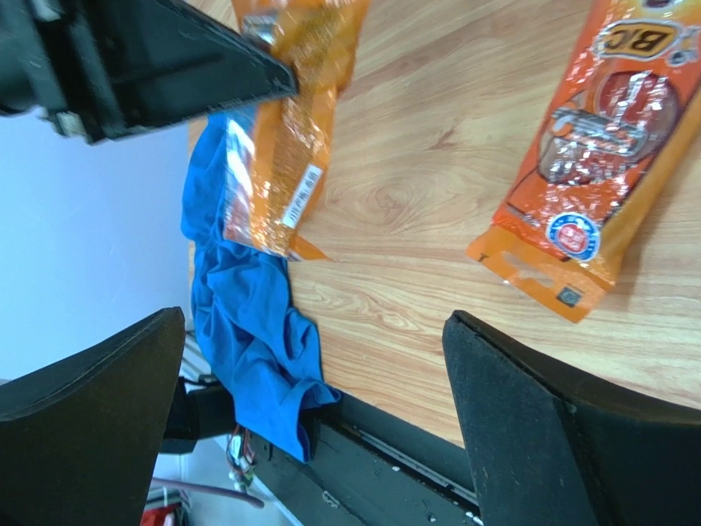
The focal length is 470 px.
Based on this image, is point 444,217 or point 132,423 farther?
point 444,217

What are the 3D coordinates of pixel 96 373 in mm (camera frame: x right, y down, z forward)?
(-50, 22, 88)

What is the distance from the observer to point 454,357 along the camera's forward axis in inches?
5.41

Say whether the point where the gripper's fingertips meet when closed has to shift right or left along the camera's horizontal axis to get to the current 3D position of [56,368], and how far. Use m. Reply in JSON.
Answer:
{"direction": "left", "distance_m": 0.047}

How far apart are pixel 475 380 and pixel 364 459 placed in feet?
1.022

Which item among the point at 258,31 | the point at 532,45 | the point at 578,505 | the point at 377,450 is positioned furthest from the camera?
the point at 377,450

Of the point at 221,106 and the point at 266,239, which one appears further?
the point at 266,239

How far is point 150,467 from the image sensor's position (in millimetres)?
116

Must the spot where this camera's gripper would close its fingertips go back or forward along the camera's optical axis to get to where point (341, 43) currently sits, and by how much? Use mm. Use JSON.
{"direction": "forward", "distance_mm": 62}

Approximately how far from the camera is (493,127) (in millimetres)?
287

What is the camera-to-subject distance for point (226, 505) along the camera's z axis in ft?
2.194

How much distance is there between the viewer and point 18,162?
692 mm

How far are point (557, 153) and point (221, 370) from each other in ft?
1.506

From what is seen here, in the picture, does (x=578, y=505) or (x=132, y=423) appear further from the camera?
(x=132, y=423)

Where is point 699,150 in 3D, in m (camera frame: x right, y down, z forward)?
(0.145, -0.047, 0.206)

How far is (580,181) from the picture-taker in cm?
22.1

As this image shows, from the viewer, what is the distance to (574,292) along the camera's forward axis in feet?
0.756

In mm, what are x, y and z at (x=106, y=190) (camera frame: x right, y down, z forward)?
(-415, -124, 768)

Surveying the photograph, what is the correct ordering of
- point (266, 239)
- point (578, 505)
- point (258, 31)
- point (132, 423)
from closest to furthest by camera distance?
point (578, 505), point (132, 423), point (258, 31), point (266, 239)

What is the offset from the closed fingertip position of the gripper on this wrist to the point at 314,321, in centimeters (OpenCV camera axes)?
(-2.3, 4.0, 31.3)

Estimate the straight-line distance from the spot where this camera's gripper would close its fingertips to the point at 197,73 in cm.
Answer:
12.9

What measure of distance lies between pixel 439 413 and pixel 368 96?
0.250 metres

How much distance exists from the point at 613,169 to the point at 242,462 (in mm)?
550

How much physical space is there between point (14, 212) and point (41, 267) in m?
0.095

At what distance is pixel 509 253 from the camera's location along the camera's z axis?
254 mm

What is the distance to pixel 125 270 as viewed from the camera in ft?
2.604

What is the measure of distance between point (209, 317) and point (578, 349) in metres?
0.431
